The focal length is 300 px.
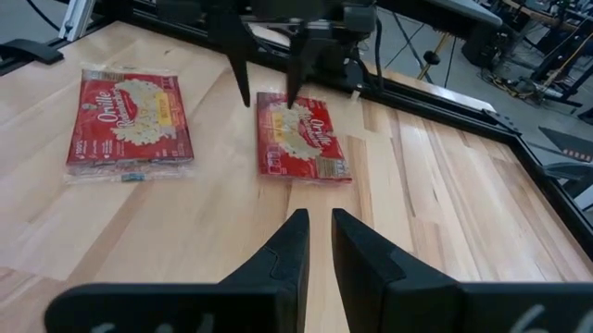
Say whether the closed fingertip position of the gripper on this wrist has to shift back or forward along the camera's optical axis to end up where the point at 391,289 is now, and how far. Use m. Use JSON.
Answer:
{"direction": "back", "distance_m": 0.053}

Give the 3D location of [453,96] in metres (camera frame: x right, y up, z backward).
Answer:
(0.353, 0.160, -0.658)

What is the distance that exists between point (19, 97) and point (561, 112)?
5303mm

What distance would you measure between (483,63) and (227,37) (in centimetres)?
533.5

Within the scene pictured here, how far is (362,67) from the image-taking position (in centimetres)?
56.2

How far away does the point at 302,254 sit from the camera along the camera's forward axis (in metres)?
0.07

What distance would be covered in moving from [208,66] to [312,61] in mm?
249

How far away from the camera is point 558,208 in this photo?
0.44 metres

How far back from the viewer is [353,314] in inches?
3.14

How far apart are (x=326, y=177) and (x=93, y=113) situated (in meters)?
0.25

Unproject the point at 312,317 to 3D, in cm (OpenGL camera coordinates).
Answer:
(1.4, -11.6, -23.0)

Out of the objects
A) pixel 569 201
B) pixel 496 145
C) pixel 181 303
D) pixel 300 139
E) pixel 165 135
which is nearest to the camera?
pixel 181 303

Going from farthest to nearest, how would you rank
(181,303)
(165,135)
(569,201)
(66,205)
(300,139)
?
(569,201) → (300,139) → (165,135) → (66,205) → (181,303)

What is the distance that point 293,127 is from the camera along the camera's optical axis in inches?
15.23

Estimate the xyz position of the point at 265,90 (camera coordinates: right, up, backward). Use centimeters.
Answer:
(-4.6, 12.1, -46.2)

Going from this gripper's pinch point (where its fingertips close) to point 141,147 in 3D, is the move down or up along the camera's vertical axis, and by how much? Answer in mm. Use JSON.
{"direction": "up", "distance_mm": 39}

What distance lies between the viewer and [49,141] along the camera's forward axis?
27.8cm

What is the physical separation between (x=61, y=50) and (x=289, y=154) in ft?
1.09

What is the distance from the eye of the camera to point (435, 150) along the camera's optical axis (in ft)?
1.57

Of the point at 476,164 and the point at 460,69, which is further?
the point at 460,69

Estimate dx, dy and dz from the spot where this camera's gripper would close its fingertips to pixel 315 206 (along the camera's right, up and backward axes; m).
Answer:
(0.011, -0.022, -0.206)

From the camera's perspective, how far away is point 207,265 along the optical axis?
9.26 inches

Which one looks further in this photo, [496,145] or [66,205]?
[496,145]

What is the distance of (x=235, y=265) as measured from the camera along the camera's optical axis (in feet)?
0.80

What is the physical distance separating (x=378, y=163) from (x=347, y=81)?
185 millimetres

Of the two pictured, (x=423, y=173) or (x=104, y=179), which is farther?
(x=423, y=173)

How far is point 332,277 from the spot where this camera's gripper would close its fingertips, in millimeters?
171
